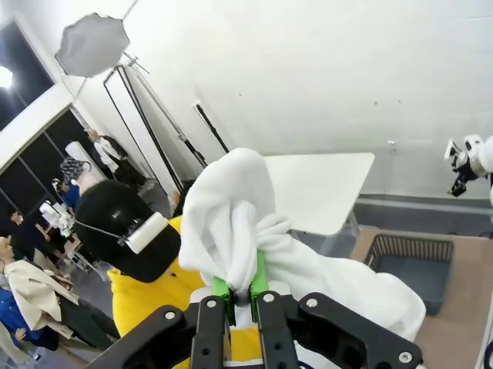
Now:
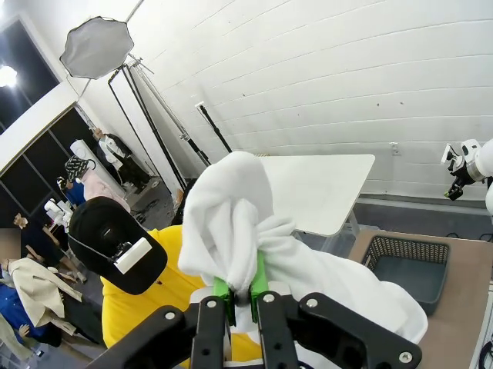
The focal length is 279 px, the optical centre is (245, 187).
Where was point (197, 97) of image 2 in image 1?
[194, 96]
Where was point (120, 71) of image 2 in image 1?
[115, 71]
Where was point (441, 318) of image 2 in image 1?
[446, 317]
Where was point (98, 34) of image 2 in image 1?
[94, 32]
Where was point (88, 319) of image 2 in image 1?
[85, 322]
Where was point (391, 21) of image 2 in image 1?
[390, 18]
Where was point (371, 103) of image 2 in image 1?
[369, 101]
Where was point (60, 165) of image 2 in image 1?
[56, 167]
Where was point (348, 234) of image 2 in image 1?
[347, 235]
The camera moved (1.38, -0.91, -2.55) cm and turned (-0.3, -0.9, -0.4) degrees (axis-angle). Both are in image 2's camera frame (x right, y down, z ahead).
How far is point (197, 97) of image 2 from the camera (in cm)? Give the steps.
In image 1: (194, 96)
Lens distortion: too large to triangulate
Depth ≈ 279.2 cm
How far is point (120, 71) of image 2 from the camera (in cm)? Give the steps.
In image 1: (115, 71)
Lens distortion: too large to triangulate
Depth ≈ 302.5 cm
